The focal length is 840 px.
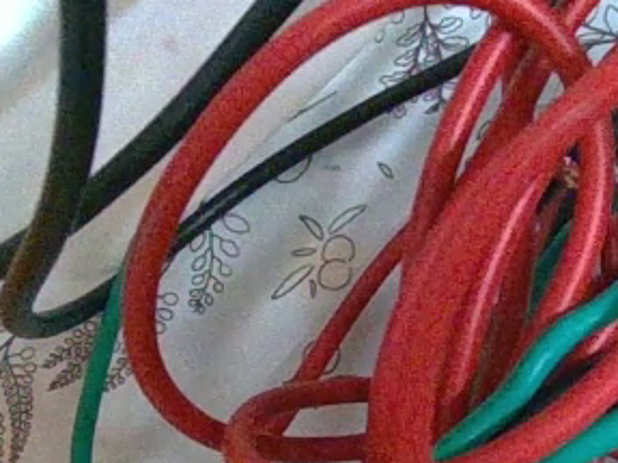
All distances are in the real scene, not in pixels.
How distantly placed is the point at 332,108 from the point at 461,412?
0.07 meters

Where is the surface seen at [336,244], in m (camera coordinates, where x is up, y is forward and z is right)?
(-0.002, 0.130, 0.005)

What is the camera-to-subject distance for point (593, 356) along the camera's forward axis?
0.08 m

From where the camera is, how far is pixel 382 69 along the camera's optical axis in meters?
0.14

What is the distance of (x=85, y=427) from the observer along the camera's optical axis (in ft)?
0.39

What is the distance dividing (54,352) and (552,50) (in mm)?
90

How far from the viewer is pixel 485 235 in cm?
6.3

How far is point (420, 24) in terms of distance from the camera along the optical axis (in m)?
0.14

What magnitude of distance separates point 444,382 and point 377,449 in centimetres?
1.3

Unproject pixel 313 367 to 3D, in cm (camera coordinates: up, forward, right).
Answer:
(-2.0, 12.1, 0.1)

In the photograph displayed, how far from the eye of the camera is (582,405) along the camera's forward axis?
2.62 inches

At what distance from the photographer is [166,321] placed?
0.13 metres

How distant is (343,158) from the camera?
5.30 inches

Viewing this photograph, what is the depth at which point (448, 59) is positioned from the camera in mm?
133

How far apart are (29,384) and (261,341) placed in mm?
36

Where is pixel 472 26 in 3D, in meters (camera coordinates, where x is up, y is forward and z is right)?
(0.033, 0.138, 0.027)

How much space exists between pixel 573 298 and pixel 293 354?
2.20 inches

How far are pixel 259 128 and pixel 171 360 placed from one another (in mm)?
39
